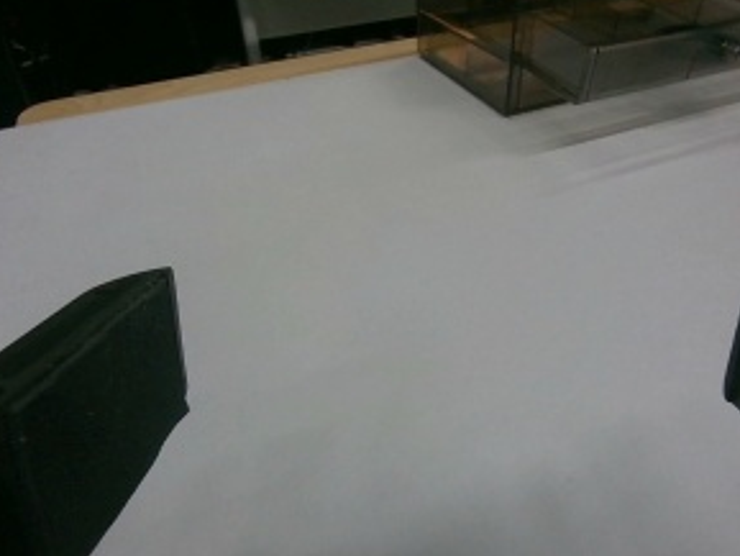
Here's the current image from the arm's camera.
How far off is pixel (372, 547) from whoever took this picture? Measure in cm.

15.8 centimeters

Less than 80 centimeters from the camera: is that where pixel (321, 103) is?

yes

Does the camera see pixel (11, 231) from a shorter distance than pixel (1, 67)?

yes

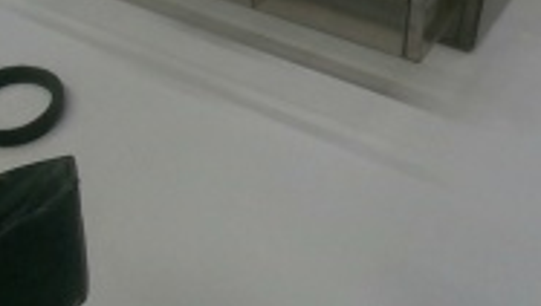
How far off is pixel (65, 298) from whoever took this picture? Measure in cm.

8.2 centimeters

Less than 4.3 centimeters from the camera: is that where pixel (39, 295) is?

no

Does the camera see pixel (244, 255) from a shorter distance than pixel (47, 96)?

yes

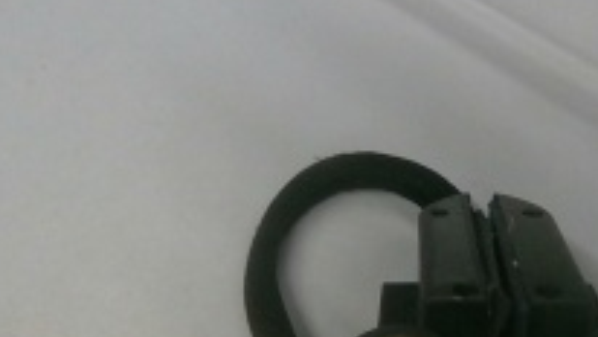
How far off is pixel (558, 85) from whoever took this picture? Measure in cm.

12.7 centimeters

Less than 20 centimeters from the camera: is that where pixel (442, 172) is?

yes

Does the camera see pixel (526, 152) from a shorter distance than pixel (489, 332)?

no

